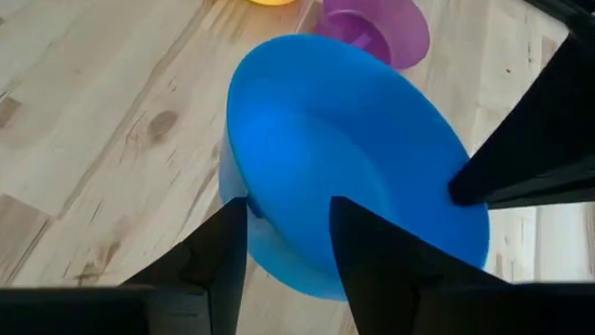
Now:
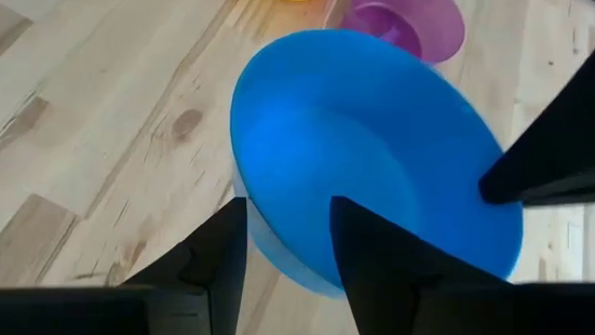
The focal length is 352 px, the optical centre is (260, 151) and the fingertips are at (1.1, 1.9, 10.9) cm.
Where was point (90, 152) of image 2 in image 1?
[63, 153]
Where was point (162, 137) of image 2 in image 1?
[137, 138]
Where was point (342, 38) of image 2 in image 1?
[323, 44]
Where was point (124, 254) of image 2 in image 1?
[98, 255]
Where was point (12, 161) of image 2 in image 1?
out of view
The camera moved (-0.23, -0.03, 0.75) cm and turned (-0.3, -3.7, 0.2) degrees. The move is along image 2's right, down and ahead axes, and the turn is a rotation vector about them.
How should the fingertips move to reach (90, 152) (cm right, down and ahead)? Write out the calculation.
Same point in image 1: (63, 153)
Lens distortion: small
Corrected for the turn = (63, 153) rotated by (0.3, 3.7, -0.2) degrees = (92, 152)
Disparity in x = 92 − 90 = 2 px, too small to triangulate
Depth ≈ 26.7 cm
Right of the camera ≈ -13.1 cm
Down from the camera ≈ 0.1 cm
From the fingertips = (right, down, depth) − fingertips = (-13.1, 0.1, 26.7) − (1.1, 1.9, 10.9) = (-14.2, -1.8, 15.8) cm
Would the fingertips close on that exact spot? no
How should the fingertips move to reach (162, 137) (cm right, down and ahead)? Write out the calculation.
Same point in image 1: (137, 138)
Lens distortion: small
Corrected for the turn = (137, 138) rotated by (0.3, 3.7, -0.2) degrees = (162, 137)
Disparity in x = 162 − 162 = 0 px, too small to triangulate
Depth ≈ 28.4 cm
Right of the camera = (x − centre x) × depth ÷ focal length = (162 − 260) × 28.4 ÷ 352 = -7.9 cm
Down from the camera = (y − centre y) × depth ÷ focal length = (137 − 151) × 28.4 ÷ 352 = -1.1 cm
From the fingertips = (right, down, depth) − fingertips = (-7.9, -1.1, 28.4) − (1.1, 1.9, 10.9) = (-9.0, -3.0, 17.5) cm
Would the fingertips close on that exact spot? no
